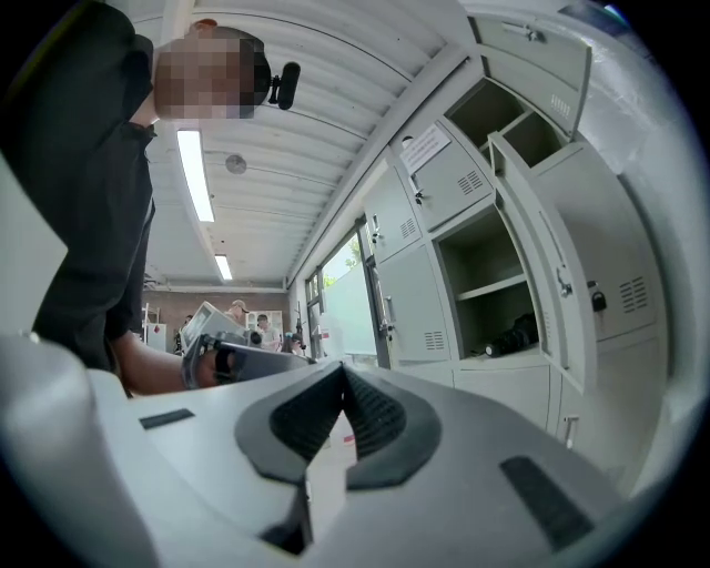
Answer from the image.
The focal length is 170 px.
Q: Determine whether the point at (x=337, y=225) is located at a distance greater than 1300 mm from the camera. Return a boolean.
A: True
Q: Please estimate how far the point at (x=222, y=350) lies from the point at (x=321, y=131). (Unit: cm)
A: Roughly 199.4 cm.
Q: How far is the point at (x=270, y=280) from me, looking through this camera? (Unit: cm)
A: It's roughly 478.4 cm from the lens.
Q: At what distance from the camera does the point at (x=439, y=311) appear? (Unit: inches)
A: Estimated at 21.0 in.
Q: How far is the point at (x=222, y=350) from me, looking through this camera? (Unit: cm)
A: Roughly 14.3 cm.
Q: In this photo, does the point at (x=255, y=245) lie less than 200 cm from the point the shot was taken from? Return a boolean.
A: False
